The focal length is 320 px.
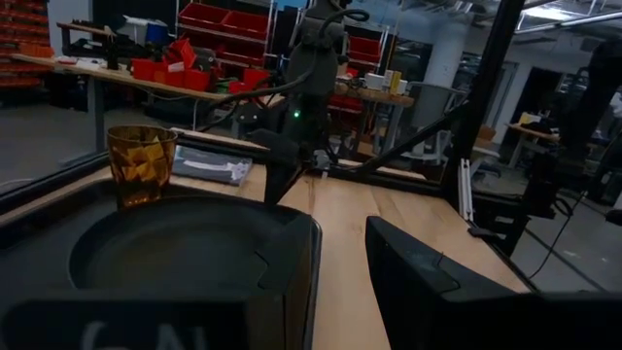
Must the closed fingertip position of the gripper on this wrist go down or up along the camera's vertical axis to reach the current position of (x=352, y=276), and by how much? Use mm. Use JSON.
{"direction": "down", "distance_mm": 110}

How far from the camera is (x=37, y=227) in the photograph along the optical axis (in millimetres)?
384

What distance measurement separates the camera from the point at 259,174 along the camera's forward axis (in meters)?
0.735

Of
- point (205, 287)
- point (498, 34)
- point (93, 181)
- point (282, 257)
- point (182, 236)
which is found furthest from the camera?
point (498, 34)

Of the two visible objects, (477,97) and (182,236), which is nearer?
(182,236)

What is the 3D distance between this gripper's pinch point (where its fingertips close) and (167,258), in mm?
308

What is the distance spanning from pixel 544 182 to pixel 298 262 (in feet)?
2.914

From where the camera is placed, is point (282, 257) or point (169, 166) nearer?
point (282, 257)

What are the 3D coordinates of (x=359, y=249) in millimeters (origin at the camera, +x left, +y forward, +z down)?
(-71, 484, 110)

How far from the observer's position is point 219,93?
106.18 inches

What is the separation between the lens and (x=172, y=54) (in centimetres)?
274.7

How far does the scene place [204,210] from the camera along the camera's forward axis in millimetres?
467

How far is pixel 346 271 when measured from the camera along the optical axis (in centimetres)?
41.8

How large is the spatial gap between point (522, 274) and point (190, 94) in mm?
2575

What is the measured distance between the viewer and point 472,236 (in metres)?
0.621

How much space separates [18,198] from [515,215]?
99.3 cm

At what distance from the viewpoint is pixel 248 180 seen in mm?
683

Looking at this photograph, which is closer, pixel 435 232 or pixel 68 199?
pixel 68 199

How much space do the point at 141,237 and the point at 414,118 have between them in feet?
9.218

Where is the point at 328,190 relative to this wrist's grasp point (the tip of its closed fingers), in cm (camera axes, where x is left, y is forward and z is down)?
(-2.3, 59.8, 0.8)

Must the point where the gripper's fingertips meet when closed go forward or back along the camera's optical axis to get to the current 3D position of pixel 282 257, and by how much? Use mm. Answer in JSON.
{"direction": "back", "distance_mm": 37}

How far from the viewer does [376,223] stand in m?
0.098

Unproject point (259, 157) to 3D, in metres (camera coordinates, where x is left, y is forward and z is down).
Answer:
(0.140, 0.816, -0.052)

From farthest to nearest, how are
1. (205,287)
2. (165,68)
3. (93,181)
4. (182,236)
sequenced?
(165,68), (93,181), (182,236), (205,287)

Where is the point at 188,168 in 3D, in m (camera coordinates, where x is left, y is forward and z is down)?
(0.268, 0.672, -0.020)

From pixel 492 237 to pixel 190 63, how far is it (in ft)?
8.959
